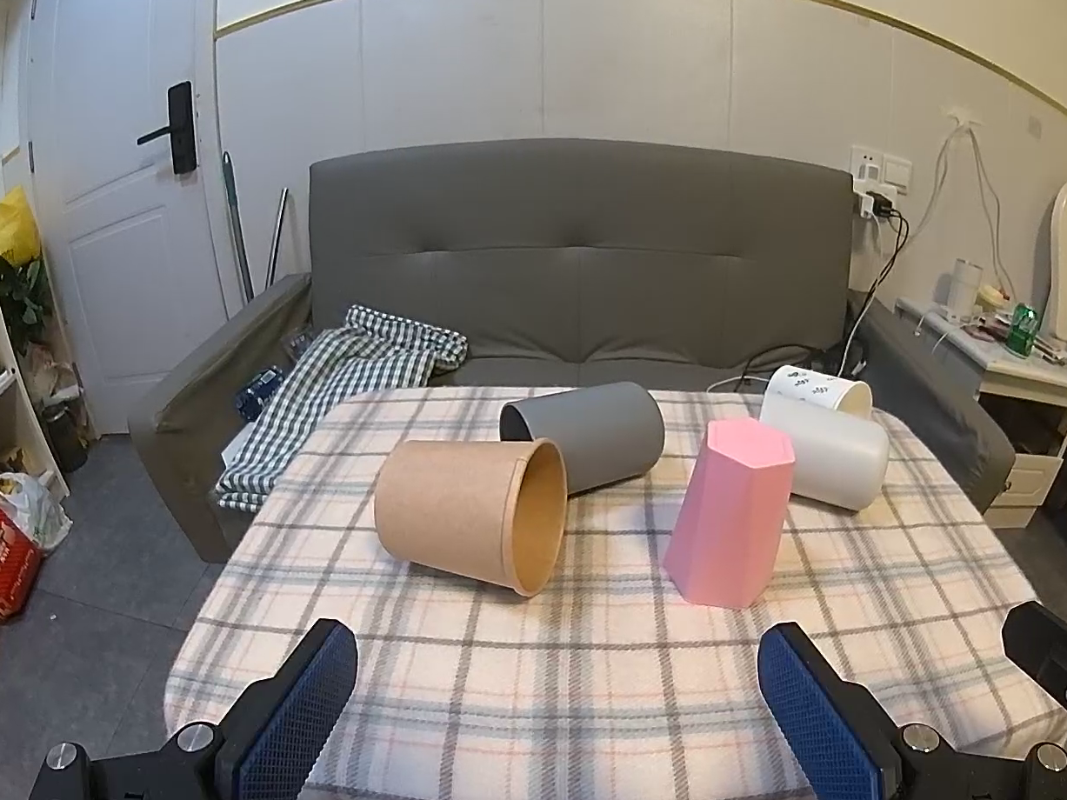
> If we want the white cylindrical cup seen at x=838, y=450 and the grey cylindrical cup seen at x=607, y=430 less likely to touch, which way should the white cylindrical cup seen at x=838, y=450 be nudged sideways in the picture, right or left?
right
> Would a gripper entering from the right border of the photo reach the white cylindrical cup seen at x=838, y=450 sooner than one entering from the left border?
yes
